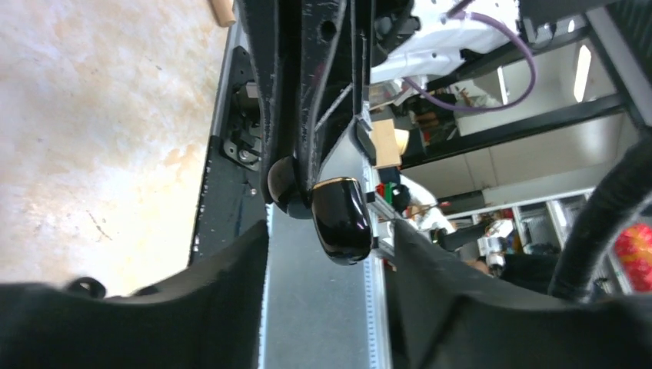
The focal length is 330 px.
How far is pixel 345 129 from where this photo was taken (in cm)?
20.0

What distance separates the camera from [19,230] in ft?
0.767

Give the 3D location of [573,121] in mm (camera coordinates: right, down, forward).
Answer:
(2836, -736, 3855)

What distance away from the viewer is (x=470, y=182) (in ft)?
13.832

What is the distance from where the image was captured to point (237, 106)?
470 mm

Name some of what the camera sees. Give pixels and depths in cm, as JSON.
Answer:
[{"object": "case", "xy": [342, 223], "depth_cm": 12.6}]

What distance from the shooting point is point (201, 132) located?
0.416 metres

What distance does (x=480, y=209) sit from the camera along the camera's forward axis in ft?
13.649

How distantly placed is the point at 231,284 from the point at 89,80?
0.318m

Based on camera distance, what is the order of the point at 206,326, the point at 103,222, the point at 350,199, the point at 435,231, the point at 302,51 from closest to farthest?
the point at 206,326 → the point at 350,199 → the point at 302,51 → the point at 103,222 → the point at 435,231

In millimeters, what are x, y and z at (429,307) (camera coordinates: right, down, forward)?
(27, 34, 92)

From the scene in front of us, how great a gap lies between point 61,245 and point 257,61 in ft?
0.739

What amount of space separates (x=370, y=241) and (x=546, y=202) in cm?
391.7

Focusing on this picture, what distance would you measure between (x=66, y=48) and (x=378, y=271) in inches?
28.70

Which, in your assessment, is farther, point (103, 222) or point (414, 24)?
point (414, 24)

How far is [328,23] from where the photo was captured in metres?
0.153

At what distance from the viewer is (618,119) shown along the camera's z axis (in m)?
3.732

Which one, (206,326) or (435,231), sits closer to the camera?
(206,326)
